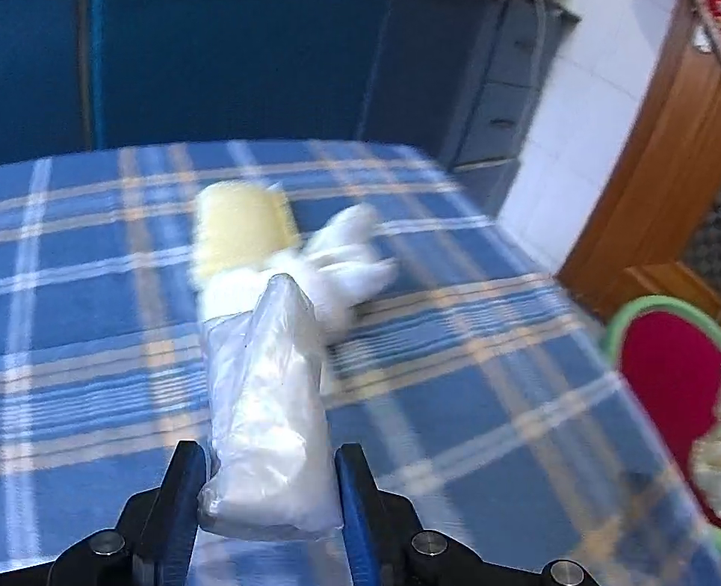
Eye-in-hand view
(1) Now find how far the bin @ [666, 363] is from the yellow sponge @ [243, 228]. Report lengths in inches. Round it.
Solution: 17 inches
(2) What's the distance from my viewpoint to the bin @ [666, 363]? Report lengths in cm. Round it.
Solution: 40 centimeters
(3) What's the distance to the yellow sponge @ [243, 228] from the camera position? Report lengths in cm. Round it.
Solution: 23 centimeters
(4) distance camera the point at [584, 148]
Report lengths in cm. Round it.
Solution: 121 centimeters
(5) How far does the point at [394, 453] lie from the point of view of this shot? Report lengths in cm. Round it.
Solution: 18 centimeters
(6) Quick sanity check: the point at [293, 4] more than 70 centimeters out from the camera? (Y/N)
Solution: N
